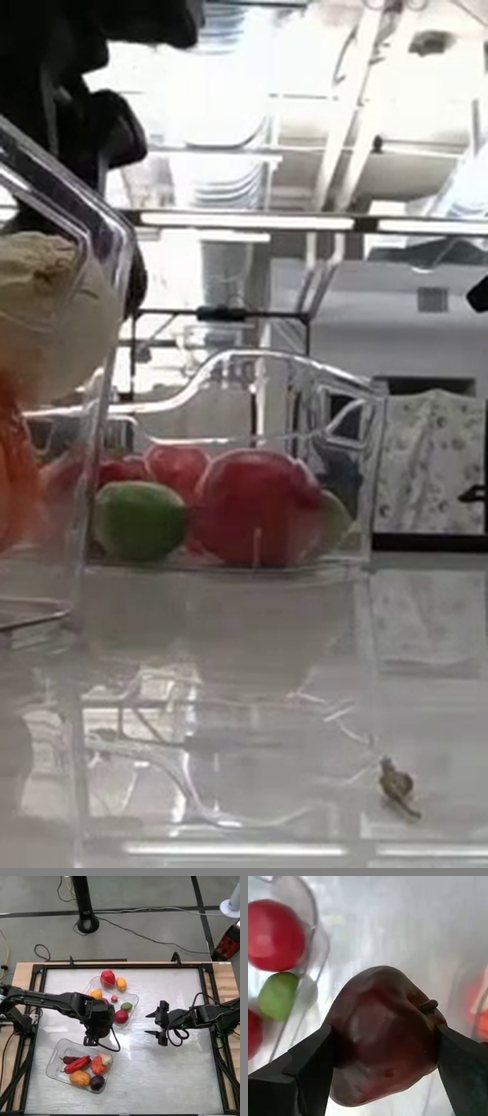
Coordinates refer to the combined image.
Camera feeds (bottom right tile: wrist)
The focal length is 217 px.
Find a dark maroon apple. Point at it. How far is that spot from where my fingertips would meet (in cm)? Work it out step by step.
Where the fingertips would meet: at (384, 1036), depth ≈ 11.0 cm
Dark maroon apple: at (382, 1036), depth ≈ 8.9 cm
Forward = object depth − fingertip depth = 8.9 − 11.0 = -2.1 cm
Right of the fingertips ≈ -0.3 cm
Down from the fingertips ≈ -0.3 cm
Distance = √(forward² + right² + down²) = √((-2.1)² + (-0.3)² + (-0.3)²) = 2.1 cm
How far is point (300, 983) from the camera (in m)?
0.260
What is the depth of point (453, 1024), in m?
0.263
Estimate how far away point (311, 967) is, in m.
0.258
